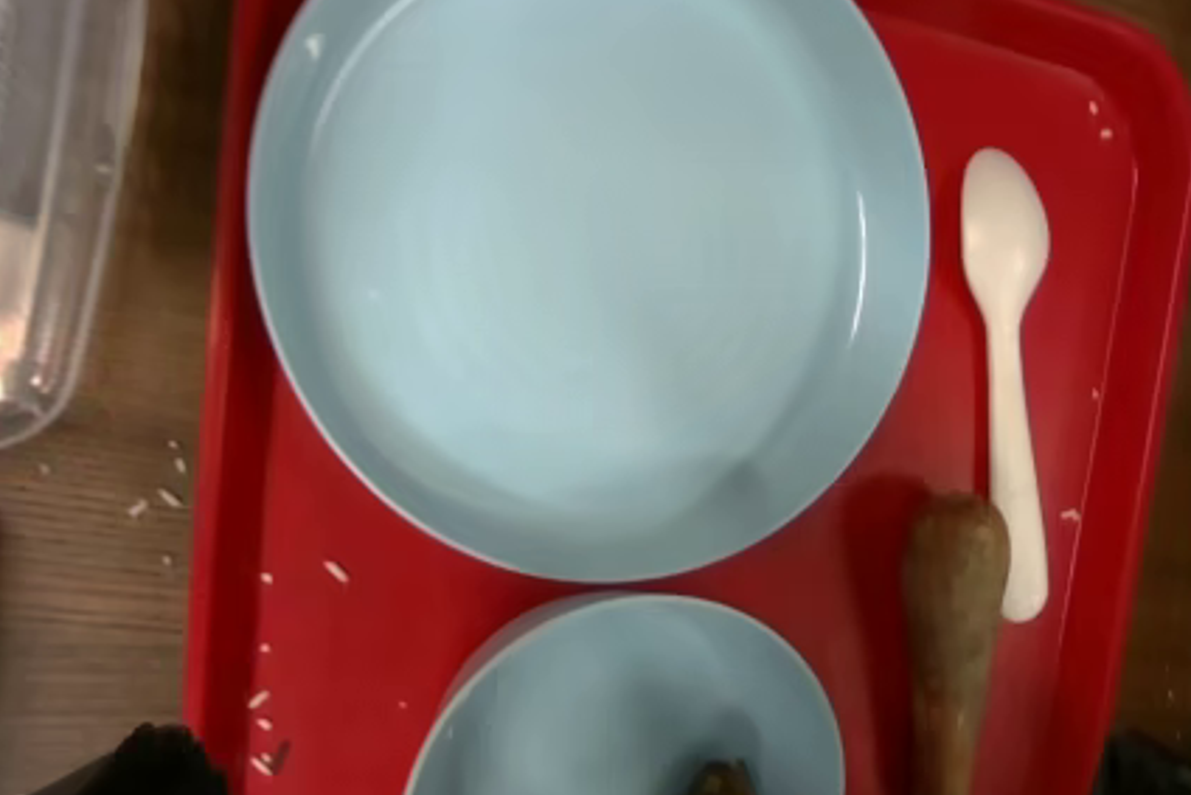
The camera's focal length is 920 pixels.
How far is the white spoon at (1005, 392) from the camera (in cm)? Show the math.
True span ≈ 15.3 cm
Edge pixels: (1005, 153), (1005, 613)
Span in pixels = 613 − 153 = 460 px
Depth = focal length × true span / span in pixels = 920 × 15.3 / 460 = 30.6 cm
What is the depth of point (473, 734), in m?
0.262
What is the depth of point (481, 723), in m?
0.263
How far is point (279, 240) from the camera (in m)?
0.217
